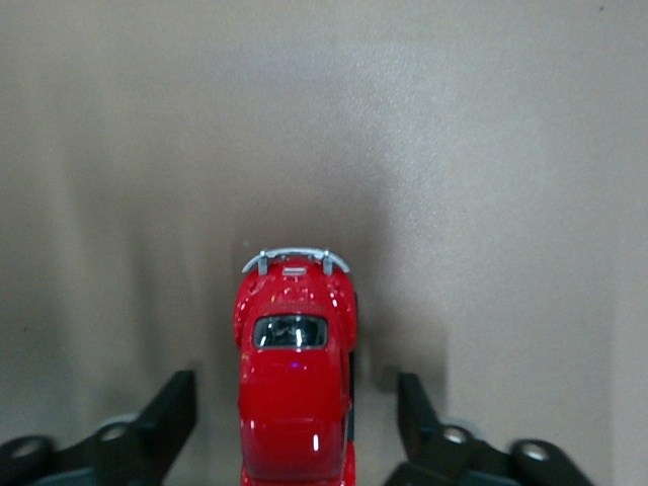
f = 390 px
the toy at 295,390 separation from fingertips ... 4.9 cm
